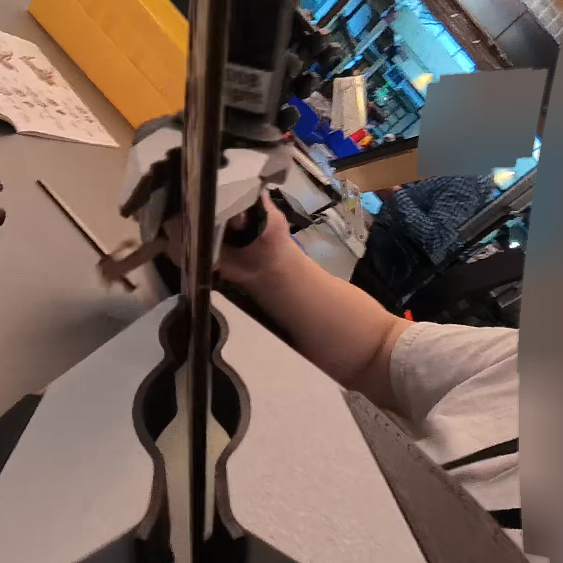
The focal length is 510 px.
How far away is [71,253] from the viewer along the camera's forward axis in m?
0.331

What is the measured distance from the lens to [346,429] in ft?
0.287

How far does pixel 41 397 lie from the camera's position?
87 mm

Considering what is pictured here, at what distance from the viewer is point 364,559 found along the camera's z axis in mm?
65

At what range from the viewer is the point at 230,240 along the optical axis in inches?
13.17

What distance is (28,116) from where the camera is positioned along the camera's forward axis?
40.8 cm

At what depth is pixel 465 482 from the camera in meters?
0.339

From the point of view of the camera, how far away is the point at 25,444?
7.6 centimetres

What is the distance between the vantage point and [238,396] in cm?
9.4
